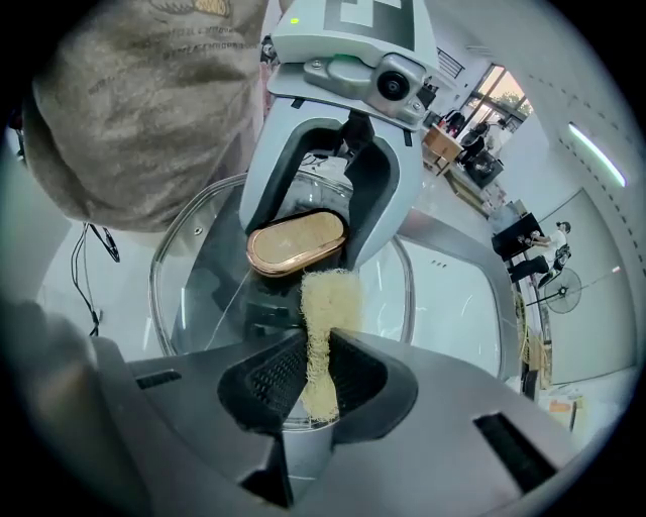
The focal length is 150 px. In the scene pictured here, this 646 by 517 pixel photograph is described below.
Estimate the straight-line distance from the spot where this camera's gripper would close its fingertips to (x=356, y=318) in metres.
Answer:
0.035

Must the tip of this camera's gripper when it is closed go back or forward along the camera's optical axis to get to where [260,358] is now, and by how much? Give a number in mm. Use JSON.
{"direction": "back", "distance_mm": 48}

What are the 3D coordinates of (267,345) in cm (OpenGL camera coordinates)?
(-2.8, -4.7, -7.0)

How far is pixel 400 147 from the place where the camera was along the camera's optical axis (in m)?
0.077

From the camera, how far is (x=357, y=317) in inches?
4.44

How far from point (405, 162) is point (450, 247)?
304 millimetres

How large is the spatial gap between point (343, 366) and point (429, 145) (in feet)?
11.972

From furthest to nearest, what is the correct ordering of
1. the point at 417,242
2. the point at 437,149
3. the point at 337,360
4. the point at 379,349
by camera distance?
1. the point at 437,149
2. the point at 417,242
3. the point at 337,360
4. the point at 379,349

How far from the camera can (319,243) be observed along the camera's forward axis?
0.095m

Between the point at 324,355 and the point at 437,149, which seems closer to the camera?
the point at 324,355

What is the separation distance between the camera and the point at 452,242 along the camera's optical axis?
0.282 m

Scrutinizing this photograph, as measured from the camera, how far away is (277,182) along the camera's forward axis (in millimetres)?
79

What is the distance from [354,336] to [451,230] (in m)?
0.373

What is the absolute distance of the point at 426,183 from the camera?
2255mm

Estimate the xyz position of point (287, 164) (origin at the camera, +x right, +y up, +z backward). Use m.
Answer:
(-0.019, 0.051, -0.077)

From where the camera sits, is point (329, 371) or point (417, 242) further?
point (417, 242)

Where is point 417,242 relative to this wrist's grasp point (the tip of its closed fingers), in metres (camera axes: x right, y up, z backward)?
(0.179, 0.076, -0.140)

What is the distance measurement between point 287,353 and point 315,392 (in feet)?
0.187

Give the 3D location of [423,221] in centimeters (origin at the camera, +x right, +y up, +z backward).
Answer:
(20.9, 6.9, -27.4)

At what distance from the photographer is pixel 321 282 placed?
0.112m

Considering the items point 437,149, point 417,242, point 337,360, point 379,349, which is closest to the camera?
point 379,349

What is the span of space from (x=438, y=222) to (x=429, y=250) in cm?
9.6

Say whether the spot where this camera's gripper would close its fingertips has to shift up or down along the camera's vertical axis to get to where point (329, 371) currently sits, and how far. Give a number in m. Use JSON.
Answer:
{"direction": "down", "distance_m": 0.033}

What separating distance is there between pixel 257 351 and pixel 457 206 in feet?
11.993

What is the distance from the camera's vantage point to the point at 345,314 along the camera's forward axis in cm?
10.8

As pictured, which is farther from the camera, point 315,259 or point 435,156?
point 435,156

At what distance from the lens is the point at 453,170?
2616 millimetres
